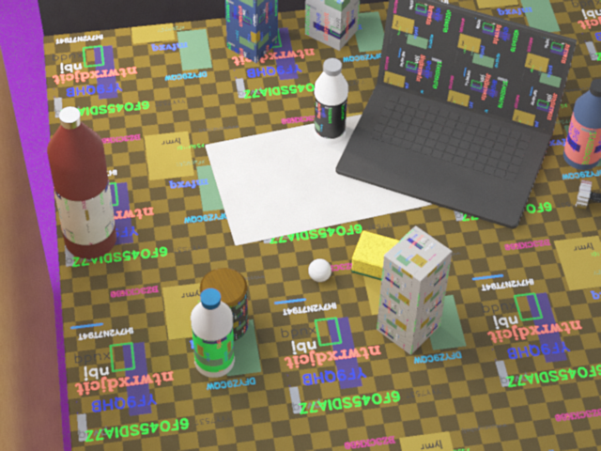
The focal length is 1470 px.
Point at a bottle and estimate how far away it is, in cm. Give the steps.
Location: (82, 187)
Endpoints: (53, 187), (108, 178)
Apparent size = √((108 - 53)² + (187 - 178)²) = 56 px
True size ≈ 8.6 cm
Distance = focal length · true size / apparent size = 1470 · 8.6 / 56 = 225.8 cm
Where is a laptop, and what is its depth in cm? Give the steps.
Location: (460, 110)
Endpoints: (427, 202), (486, 14)
Apparent size = √((486 - 427)² + (202 - 14)²) = 197 px
True size ≈ 33.5 cm
Distance = focal length · true size / apparent size = 1470 · 33.5 / 197 = 250.0 cm
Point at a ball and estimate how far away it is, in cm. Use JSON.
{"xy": [319, 270], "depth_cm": 239.7}
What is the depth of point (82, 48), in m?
2.737
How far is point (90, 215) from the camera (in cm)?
235.7
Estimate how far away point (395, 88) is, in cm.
266.7
